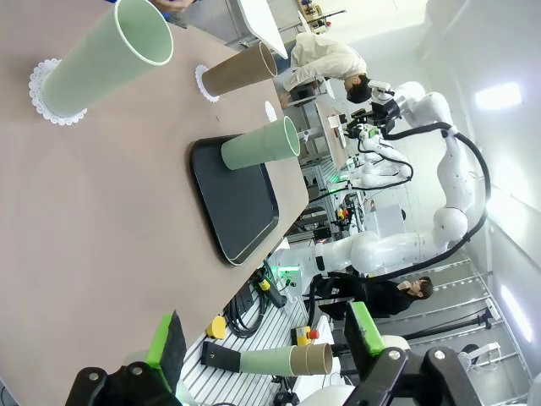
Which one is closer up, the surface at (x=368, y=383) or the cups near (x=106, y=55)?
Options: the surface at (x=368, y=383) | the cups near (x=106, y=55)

the surface at (x=368, y=383)

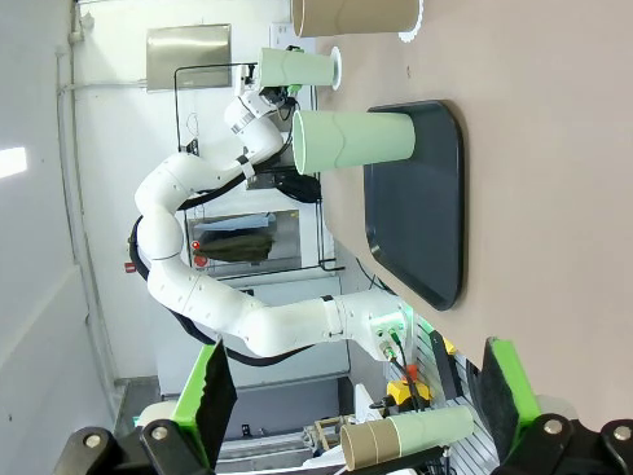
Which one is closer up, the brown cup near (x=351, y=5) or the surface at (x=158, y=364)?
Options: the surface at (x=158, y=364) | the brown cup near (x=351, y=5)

the brown cup near (x=351, y=5)

